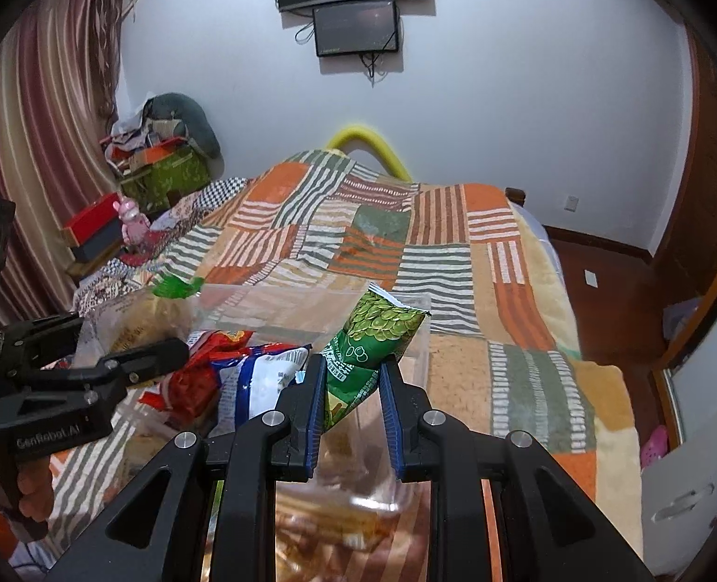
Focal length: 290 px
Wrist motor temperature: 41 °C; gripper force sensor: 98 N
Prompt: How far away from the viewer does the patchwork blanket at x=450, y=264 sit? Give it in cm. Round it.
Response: 47

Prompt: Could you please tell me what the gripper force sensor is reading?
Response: The gripper force sensor is reading 98 N.

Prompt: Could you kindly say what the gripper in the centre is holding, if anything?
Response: The gripper is holding a green packet with a picture of green peas or beans on it.

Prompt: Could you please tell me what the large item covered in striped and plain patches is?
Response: It is a patchwork cover spread over a bed.

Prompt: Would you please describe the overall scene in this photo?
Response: The photo shows a bedroom with pale walls, a striped curtain on the left and a dark reddish-brown floor on the right. A large bed fills the middle of the room, with a pile of belongings beside it and a dark screen mounted high on the wall. In the foreground, black gripper jaws are above a clear plastic container with several packets in it.

